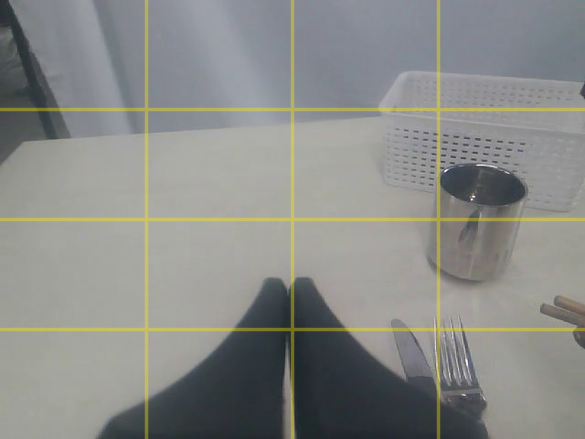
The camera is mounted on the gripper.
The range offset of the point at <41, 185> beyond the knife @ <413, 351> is 25 centimetres.
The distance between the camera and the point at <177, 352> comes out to 34 centimetres.
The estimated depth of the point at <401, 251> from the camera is 43 centimetres.
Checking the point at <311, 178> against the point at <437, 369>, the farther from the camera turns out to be the point at <311, 178>.
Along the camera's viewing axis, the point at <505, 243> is 36 centimetres out.
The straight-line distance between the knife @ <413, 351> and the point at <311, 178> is 27 centimetres.
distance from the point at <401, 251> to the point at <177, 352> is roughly 22 centimetres
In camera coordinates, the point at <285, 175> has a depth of 56 centimetres.
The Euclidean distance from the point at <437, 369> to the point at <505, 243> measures 12 centimetres.
